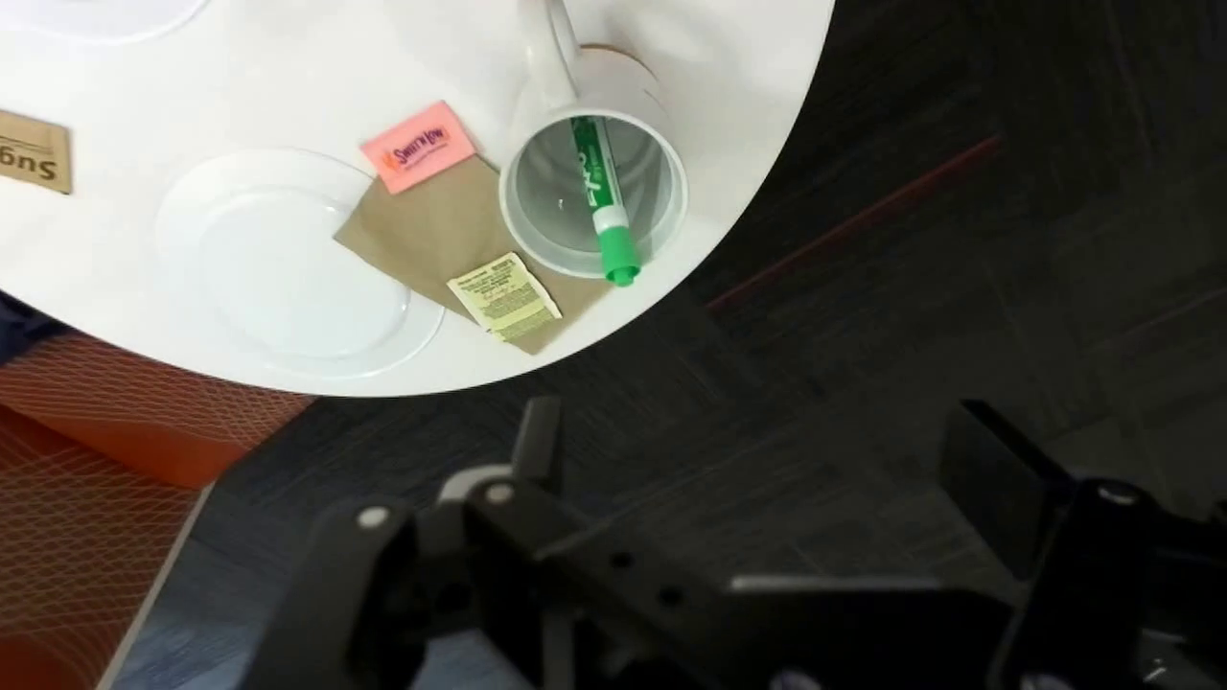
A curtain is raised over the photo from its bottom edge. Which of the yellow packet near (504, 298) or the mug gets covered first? the yellow packet
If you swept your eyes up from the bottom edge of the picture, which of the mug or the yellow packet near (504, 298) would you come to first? the yellow packet
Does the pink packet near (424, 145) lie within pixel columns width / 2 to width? no
